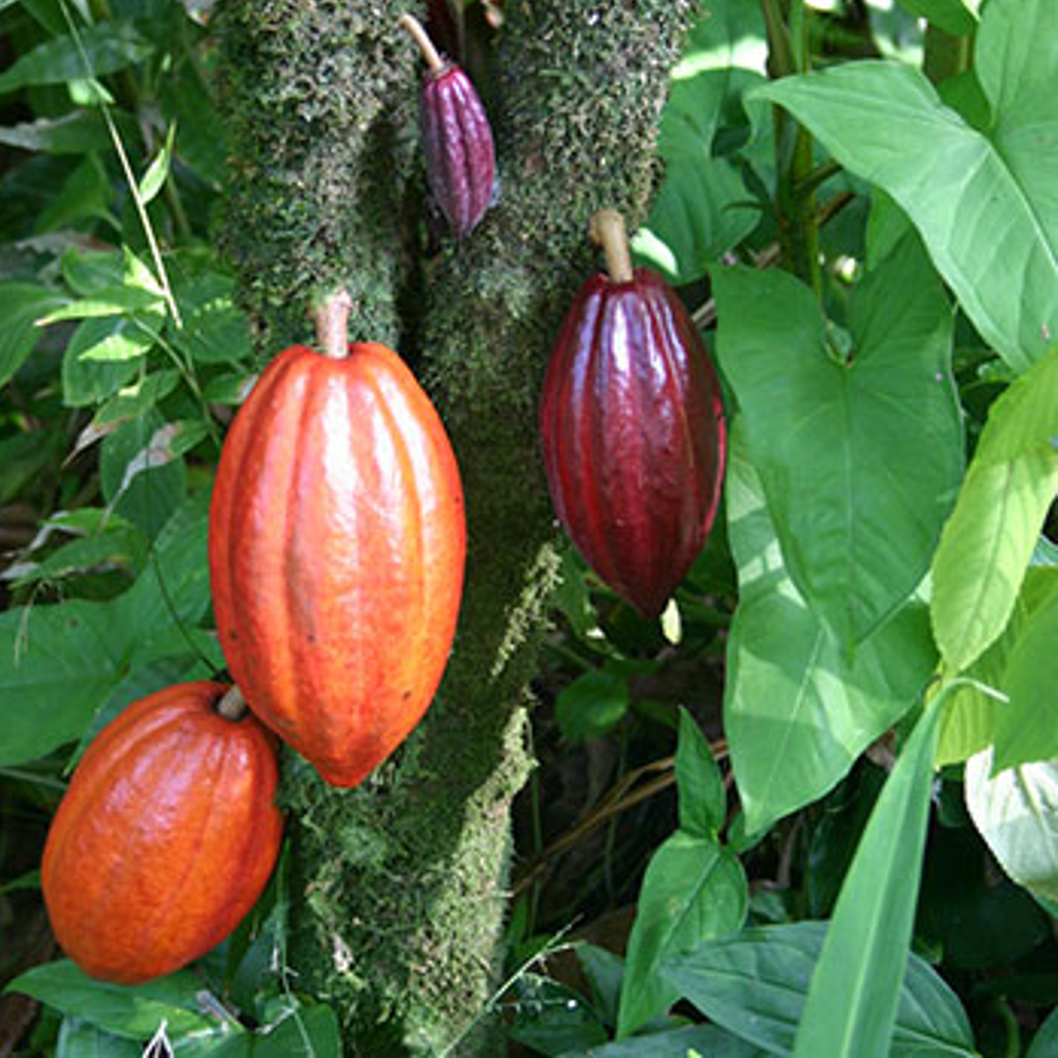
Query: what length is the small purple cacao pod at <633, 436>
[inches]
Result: Around 5.3 inches.
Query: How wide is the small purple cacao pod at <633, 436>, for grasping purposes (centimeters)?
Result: Around 7.1 centimeters.
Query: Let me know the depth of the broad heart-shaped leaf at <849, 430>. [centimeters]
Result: Around 89.6 centimeters.
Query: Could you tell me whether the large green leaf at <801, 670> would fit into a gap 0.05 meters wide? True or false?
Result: False.
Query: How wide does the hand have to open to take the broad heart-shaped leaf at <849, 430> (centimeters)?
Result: Around 8.4 centimeters.
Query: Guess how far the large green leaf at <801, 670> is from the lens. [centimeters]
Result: Around 92.0 centimeters.
